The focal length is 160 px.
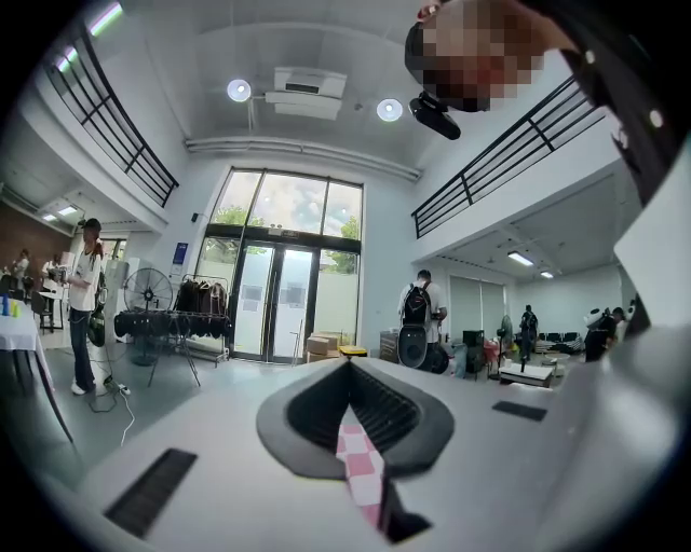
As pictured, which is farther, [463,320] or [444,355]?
[463,320]

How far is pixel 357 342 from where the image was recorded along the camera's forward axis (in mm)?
3149

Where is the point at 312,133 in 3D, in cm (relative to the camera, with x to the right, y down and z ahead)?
(-93.7, -388.7, 351.1)

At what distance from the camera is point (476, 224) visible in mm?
2058

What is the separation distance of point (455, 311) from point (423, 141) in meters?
4.42

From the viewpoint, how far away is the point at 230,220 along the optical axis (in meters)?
3.12

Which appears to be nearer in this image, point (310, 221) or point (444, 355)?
point (444, 355)

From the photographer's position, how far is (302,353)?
2.94 meters

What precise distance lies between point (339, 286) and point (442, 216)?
259.0 cm

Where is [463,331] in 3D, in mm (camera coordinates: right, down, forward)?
(2964, 1407, 3523)

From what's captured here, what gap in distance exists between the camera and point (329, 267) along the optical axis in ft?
11.21

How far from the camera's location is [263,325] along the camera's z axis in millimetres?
2908

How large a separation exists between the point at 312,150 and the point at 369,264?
3027 mm

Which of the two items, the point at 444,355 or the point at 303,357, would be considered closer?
the point at 444,355

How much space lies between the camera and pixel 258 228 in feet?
10.39

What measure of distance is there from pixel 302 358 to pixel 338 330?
0.90 meters

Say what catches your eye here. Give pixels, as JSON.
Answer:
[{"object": "checked tabletop", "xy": [362, 464]}]

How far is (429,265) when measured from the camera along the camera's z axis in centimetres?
373.3
